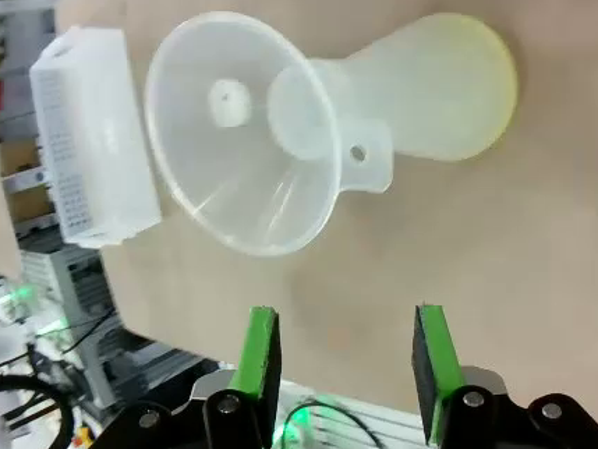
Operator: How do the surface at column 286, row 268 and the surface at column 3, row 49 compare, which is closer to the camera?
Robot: The surface at column 286, row 268 is nearer.
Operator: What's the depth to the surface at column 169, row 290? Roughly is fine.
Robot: Roughly 72 cm from the viewpoint.
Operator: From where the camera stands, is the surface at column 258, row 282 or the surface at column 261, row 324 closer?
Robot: Should be the surface at column 261, row 324.
